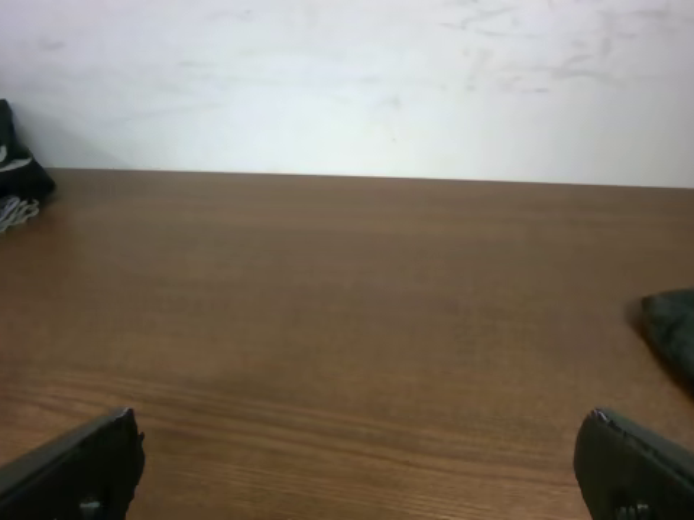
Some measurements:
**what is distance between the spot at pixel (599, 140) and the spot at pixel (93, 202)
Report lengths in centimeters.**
65.4

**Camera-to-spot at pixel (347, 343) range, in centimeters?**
37.1

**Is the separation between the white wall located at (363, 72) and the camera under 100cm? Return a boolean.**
True

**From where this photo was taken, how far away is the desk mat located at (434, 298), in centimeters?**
No desk mat in view.

